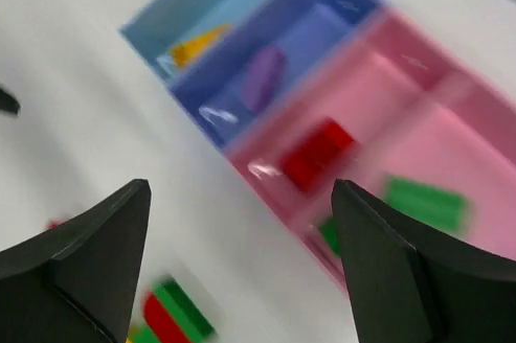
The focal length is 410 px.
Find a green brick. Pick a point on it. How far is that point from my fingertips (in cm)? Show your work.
Where the fingertips would meet: at (240, 189), depth ≈ 14.9 cm
Green brick: at (442, 208), depth ≈ 31.3 cm
Forward = object depth - fingertip depth = 31.3 - 14.9 = 16.4 cm
Right of the fingertips ≈ 15.1 cm
Down from the fingertips ≈ 3.9 cm
Straight-line distance = √(forward² + right² + down²) = √(16.4² + 15.1² + 3.9²) = 22.6 cm
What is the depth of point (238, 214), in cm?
36.1
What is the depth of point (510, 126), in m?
0.29
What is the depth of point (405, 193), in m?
0.32
